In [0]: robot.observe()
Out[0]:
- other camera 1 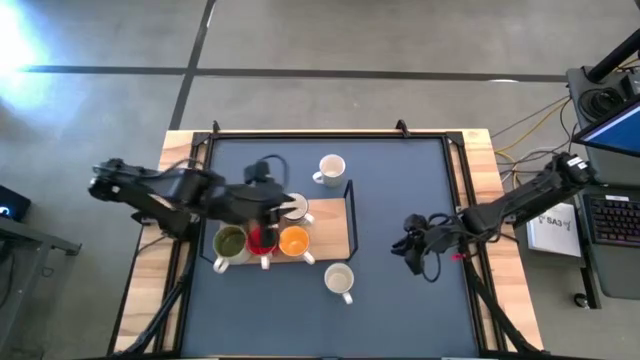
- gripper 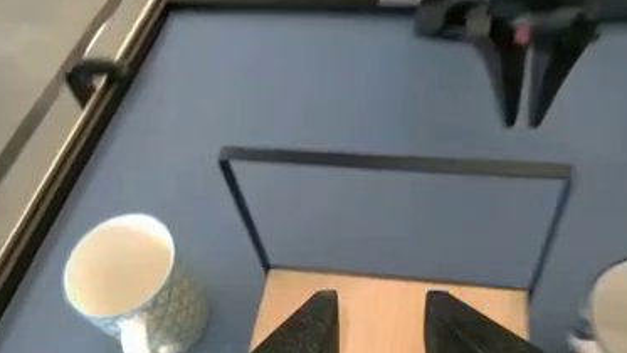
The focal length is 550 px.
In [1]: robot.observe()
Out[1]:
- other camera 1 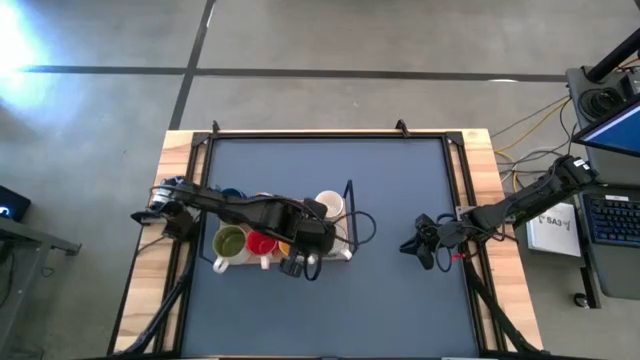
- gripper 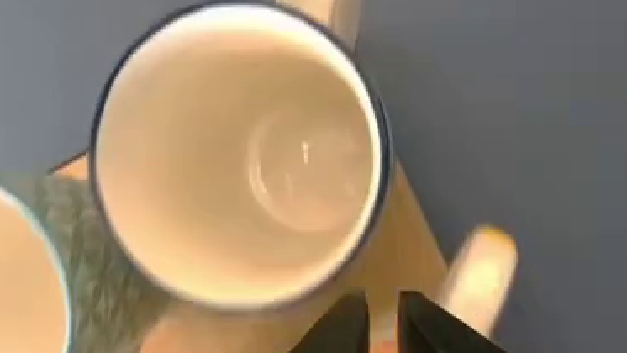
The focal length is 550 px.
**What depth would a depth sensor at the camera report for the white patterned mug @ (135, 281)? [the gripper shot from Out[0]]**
41.4 centimeters

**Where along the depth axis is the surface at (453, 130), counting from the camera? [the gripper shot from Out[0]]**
54.3 centimeters

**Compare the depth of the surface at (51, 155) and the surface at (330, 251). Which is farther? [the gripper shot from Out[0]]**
the surface at (51, 155)

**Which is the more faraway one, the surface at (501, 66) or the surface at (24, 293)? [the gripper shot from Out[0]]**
the surface at (24, 293)

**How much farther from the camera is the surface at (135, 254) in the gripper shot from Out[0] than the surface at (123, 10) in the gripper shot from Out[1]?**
10.2 centimeters

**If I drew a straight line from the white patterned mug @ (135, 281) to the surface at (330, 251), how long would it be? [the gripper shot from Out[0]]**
16.6 centimeters

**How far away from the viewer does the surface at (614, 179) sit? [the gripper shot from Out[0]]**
47.9 centimeters

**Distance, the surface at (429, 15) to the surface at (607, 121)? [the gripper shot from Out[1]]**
10.2 centimeters

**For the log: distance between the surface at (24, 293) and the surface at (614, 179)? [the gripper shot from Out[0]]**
55.3 centimeters

